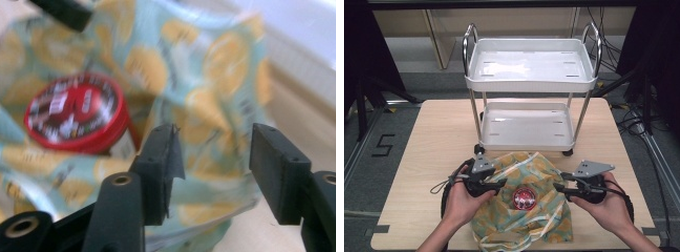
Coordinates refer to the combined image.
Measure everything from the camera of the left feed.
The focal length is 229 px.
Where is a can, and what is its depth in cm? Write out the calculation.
Pixel: (74, 119)
Edges: (28, 105), (128, 117)
Apparent size = √((128 − 28)² + (117 − 105)²) = 101 px
Real size ≈ 6.6 cm
Depth = focal length × real size ÷ apparent size = 229 × 6.6 ÷ 101 = 15.0 cm
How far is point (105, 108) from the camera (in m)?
0.150
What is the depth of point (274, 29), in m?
0.212
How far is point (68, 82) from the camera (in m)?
0.162
